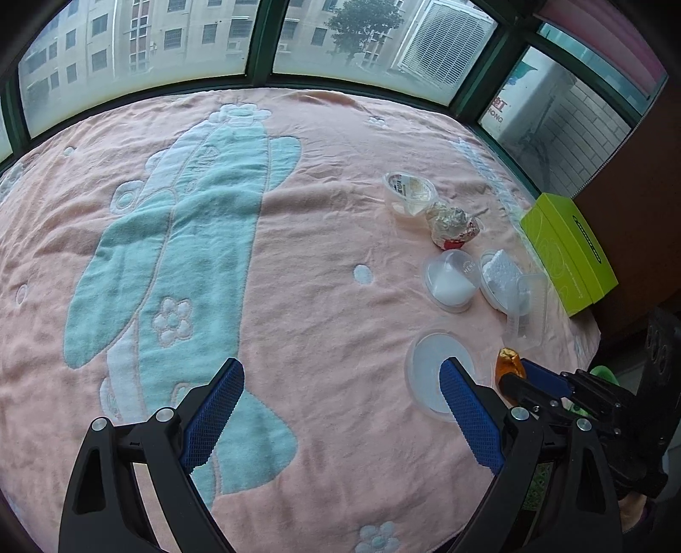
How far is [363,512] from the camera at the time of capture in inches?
5.52

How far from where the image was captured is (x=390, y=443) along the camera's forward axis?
173 mm

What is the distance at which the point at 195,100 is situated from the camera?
32.3cm

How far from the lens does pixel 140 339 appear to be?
15.7cm

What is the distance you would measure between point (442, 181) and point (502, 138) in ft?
2.492

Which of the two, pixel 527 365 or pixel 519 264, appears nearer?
pixel 527 365

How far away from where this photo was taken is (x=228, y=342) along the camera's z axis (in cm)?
17.9

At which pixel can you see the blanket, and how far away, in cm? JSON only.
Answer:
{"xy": [298, 213], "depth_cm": 25.7}

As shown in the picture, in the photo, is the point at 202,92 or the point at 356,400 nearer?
the point at 356,400

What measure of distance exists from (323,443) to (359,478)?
0.132 ft

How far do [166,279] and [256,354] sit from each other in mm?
101

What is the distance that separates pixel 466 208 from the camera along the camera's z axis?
0.358 metres

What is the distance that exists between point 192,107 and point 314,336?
1.410 ft

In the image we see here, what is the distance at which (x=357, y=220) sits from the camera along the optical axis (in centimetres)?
27.4

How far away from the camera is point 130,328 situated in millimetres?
158

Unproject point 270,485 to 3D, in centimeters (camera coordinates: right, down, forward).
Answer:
(-4.7, 13.3, 13.7)

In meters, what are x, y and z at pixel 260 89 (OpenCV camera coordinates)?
(-0.157, -0.393, 0.387)

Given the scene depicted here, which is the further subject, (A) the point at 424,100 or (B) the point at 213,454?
(A) the point at 424,100
